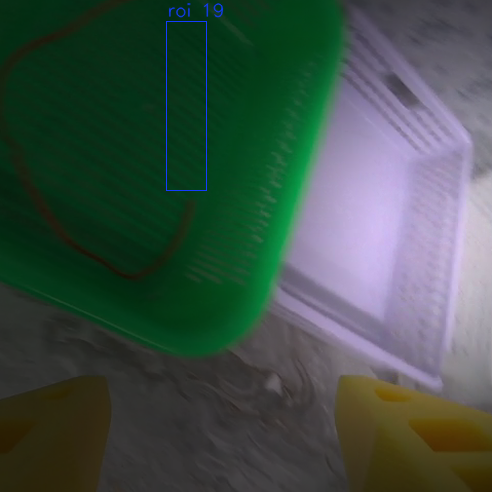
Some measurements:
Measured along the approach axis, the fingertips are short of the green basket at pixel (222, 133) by 34 centimeters.
